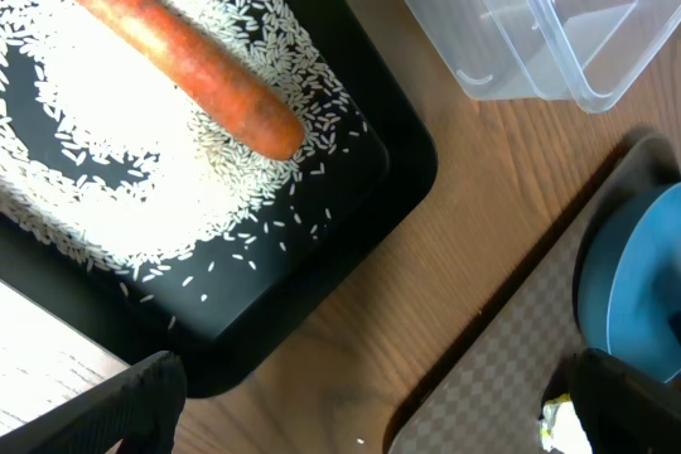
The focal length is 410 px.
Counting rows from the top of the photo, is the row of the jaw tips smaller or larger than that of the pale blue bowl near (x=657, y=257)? larger
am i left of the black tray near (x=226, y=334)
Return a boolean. false
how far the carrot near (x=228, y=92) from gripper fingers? 150 mm
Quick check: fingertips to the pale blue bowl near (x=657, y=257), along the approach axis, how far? 298 mm
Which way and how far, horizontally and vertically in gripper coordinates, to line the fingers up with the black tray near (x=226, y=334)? left 86 mm, down 84 mm
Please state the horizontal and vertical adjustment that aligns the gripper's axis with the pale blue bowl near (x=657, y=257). right 292 mm, down 143 mm
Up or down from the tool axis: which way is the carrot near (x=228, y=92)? up
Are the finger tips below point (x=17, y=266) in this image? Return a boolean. true
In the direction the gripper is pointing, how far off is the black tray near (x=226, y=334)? 110 mm
